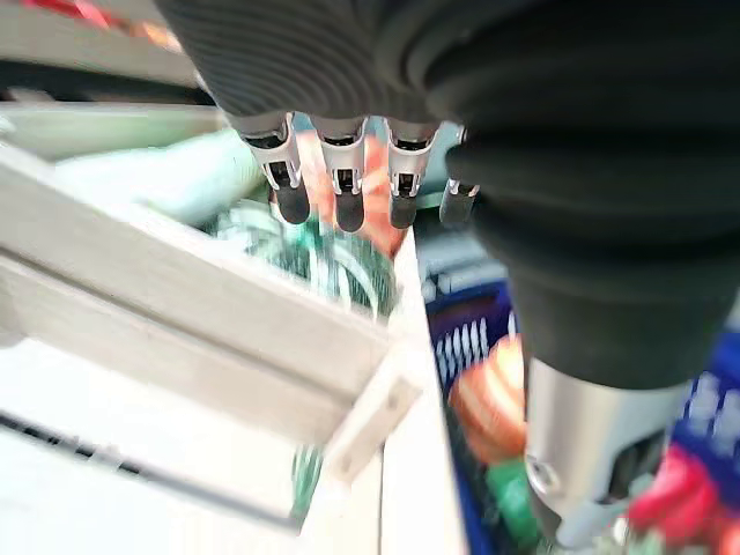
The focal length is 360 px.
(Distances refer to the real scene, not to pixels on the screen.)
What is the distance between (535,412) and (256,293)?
22.9 cm

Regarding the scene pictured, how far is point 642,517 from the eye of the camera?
345 millimetres

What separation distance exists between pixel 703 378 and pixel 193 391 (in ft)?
1.646

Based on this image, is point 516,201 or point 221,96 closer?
point 516,201

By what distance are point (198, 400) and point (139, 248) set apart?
0.132 m

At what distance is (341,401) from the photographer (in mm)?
309

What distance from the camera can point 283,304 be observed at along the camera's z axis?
27.3 cm

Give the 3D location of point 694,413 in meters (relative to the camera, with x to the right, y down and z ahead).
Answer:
(0.345, 0.122, 0.397)

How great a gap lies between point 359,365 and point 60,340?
231 mm

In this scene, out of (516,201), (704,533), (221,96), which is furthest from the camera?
(704,533)

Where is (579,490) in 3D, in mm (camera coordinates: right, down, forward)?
(43, 41, 78)

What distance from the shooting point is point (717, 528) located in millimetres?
335

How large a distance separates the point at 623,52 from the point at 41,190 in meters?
0.324

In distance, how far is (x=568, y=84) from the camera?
0.045 m

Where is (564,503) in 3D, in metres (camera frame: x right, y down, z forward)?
(0.042, 0.045, 0.082)

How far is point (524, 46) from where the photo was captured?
4.4cm

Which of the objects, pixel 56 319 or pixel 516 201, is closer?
pixel 516 201

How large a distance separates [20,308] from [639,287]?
14.70 inches

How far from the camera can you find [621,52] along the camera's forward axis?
40 mm

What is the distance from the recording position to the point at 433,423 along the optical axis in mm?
229

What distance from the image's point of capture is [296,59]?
66 mm

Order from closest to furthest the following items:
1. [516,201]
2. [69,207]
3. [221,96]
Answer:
[516,201]
[221,96]
[69,207]

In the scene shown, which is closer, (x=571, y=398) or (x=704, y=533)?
(x=571, y=398)
